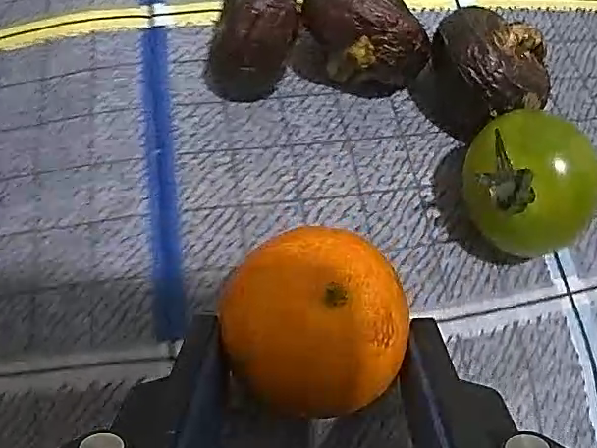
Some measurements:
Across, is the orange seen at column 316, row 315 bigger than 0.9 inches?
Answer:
yes
